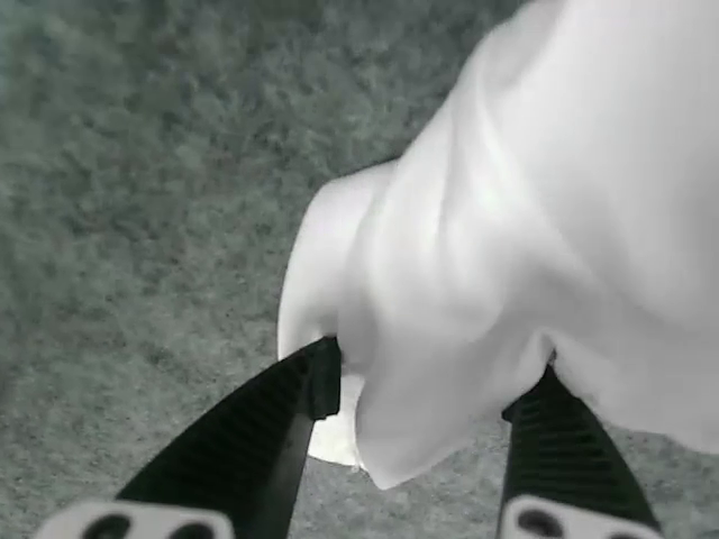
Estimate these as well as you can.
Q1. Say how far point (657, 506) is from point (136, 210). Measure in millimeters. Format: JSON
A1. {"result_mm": 160}

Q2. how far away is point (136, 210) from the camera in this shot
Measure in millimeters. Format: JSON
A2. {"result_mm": 104}

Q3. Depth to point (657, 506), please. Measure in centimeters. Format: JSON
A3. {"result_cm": 14.7}

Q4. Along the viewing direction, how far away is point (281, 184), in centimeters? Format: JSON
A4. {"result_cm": 10.0}

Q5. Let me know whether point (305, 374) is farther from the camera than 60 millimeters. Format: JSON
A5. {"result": true}

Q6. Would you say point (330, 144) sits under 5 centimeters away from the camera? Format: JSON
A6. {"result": false}

